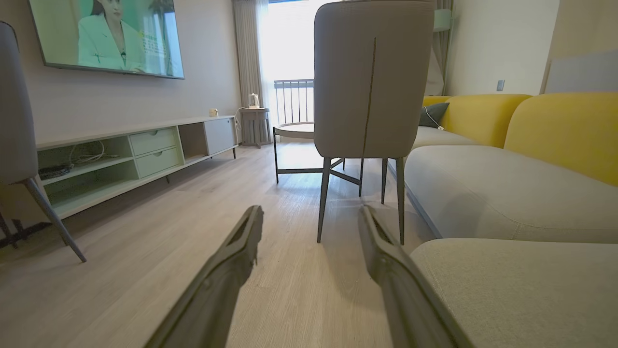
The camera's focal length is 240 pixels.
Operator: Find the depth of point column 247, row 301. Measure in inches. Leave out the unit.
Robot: 31.7
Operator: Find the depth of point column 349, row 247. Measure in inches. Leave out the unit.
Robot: 42.3
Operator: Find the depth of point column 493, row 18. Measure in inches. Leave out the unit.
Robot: 87.5
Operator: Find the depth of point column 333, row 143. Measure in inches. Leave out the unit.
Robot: 39.0
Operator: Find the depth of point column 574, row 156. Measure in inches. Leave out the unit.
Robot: 39.8
